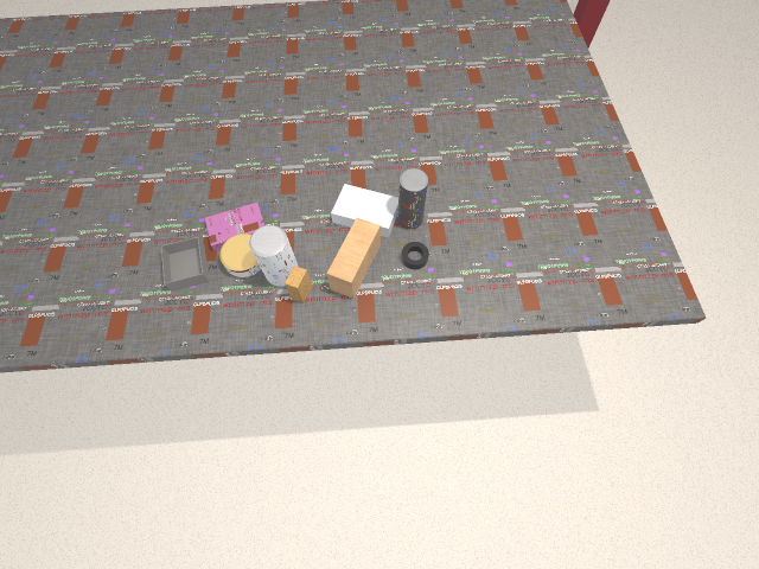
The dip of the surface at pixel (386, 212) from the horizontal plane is 1 deg.
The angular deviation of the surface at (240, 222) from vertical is 90 deg.
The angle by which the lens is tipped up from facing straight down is 26 deg.
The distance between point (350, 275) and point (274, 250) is 13.9 cm.
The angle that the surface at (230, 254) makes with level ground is 0 deg.
